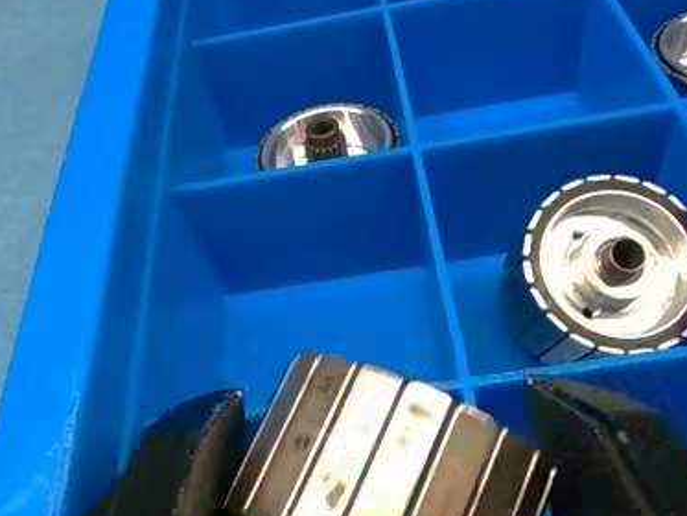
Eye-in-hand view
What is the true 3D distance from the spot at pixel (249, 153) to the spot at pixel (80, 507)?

About 12.8 cm.

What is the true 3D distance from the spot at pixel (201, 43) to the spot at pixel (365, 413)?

About 12.3 cm.

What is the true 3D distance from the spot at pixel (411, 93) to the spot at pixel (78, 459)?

About 13.9 cm.

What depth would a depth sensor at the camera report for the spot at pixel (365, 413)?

Close to 9.3 cm.

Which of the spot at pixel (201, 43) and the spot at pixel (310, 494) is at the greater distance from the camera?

The spot at pixel (201, 43) is further away.

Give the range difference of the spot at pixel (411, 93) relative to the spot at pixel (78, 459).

Looks like 10.8 cm.

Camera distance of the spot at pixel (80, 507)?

Depth: 8.8 cm.

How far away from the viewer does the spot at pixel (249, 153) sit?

It's 20.1 cm away.

